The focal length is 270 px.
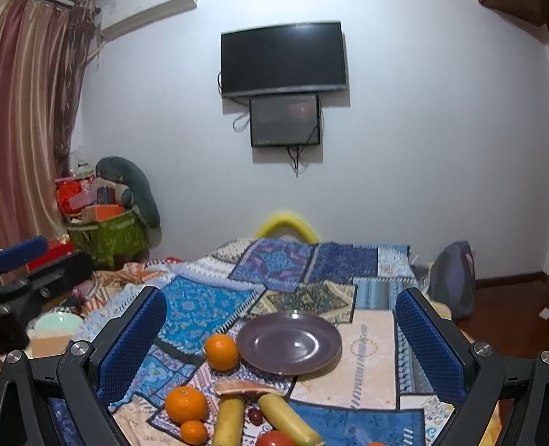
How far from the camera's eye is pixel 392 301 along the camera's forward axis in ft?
2.026

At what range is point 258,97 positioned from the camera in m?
1.438

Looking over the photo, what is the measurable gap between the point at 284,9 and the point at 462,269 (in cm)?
188.1

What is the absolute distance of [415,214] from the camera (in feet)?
4.884

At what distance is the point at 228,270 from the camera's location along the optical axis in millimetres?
792

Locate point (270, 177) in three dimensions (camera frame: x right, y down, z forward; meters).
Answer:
(-0.023, -0.269, 1.609)

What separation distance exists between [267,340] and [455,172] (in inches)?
59.06

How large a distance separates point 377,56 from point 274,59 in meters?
0.602

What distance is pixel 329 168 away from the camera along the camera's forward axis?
1.528 m

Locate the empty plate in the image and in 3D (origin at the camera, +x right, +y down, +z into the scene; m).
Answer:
[289, 343], at (0.027, 0.229, 0.486)

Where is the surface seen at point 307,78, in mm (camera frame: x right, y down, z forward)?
(177, -795, 1357)

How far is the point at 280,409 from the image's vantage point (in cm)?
31.0

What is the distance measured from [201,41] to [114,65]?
788 millimetres

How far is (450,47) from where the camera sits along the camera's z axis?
3.821 ft

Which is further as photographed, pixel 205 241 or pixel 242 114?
pixel 205 241

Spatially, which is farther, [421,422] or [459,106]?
[459,106]

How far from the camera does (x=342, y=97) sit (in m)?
1.408

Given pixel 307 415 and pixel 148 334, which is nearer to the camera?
pixel 148 334
